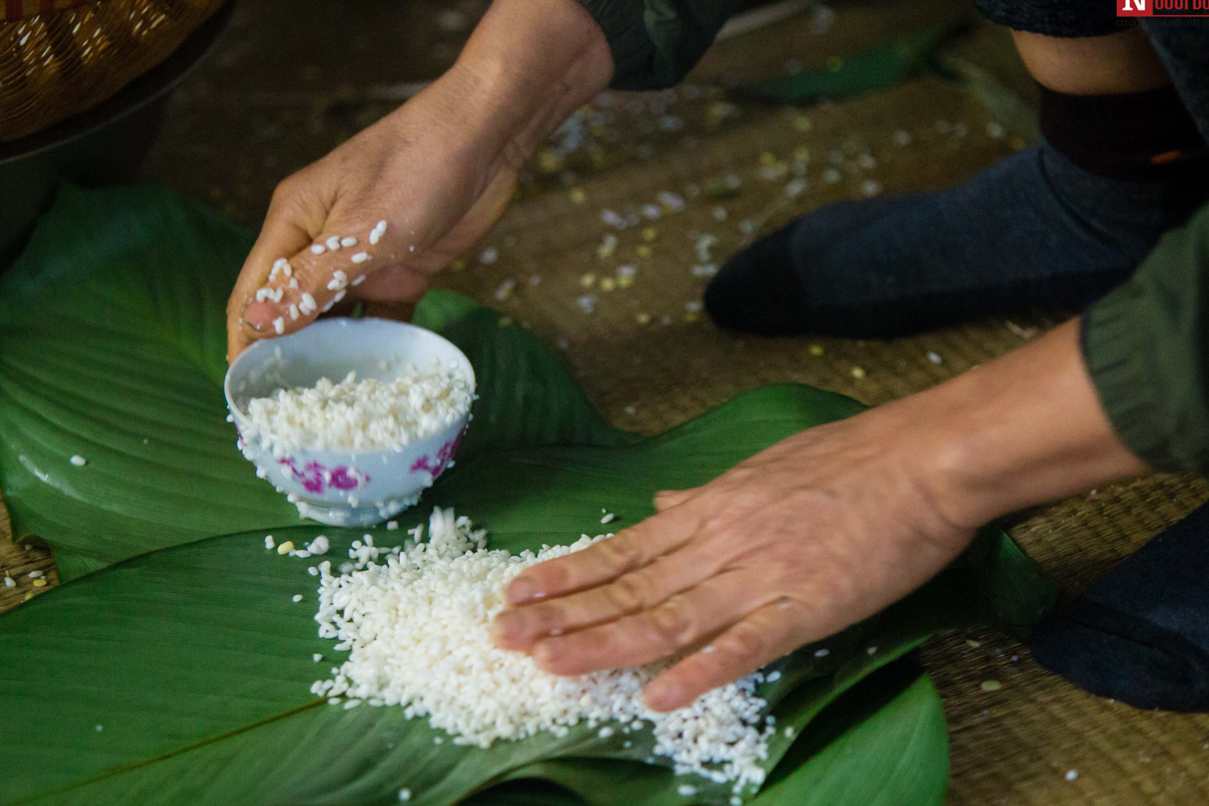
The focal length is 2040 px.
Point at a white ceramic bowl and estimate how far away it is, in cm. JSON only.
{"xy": [345, 472], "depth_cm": 79.7}
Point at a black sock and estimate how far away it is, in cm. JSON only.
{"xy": [983, 231], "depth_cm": 99.2}
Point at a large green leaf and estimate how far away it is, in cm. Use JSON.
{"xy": [209, 705], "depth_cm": 75.2}
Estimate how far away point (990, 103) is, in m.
1.178
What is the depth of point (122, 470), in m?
0.876
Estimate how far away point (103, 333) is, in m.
0.945
